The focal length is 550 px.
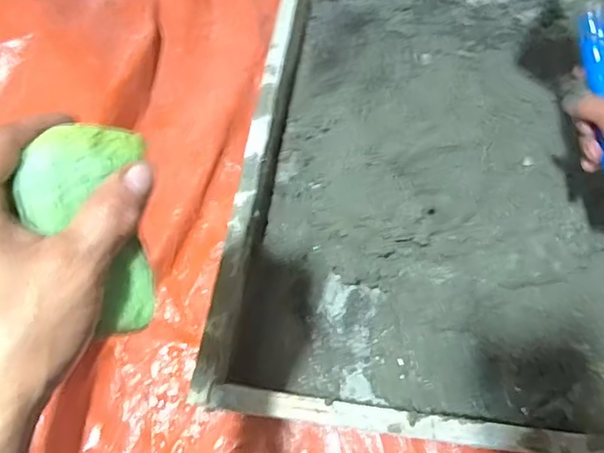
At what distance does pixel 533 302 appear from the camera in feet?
2.092

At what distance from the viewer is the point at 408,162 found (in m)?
0.664

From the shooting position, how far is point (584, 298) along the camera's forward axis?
0.627 meters

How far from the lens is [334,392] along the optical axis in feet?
2.061

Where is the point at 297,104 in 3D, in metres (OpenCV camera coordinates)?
(-0.003, -0.170, 0.746)

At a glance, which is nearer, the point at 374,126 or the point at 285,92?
the point at 374,126

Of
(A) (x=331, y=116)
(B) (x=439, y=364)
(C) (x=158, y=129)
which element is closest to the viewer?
(B) (x=439, y=364)

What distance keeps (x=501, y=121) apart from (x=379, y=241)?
0.241 m

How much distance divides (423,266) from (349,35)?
1.204 feet

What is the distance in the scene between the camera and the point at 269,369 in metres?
0.638

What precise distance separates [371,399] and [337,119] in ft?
1.071

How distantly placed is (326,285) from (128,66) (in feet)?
1.271

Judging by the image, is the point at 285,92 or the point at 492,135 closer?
the point at 492,135

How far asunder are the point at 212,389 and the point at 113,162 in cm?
36.6

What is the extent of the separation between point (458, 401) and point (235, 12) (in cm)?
62.8

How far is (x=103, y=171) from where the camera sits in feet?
0.859

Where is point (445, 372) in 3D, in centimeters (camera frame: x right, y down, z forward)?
(16.1, 15.8, 61.9)

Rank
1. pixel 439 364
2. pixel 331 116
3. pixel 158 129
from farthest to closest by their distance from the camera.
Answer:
1. pixel 158 129
2. pixel 331 116
3. pixel 439 364

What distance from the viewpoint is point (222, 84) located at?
0.790 m

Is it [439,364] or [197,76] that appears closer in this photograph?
[439,364]

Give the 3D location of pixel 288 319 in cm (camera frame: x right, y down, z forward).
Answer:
(-1.3, 10.4, 65.8)

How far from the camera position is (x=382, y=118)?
0.682 metres

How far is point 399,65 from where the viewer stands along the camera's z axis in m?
0.762
